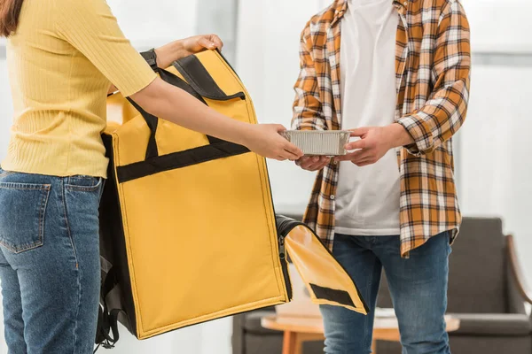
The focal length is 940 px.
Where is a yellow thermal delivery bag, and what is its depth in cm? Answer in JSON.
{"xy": [198, 218], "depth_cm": 226.8}
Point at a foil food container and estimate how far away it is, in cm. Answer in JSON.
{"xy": [319, 142], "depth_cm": 230.7}
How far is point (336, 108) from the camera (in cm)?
261.1
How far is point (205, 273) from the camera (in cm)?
227.0
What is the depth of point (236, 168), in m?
2.315
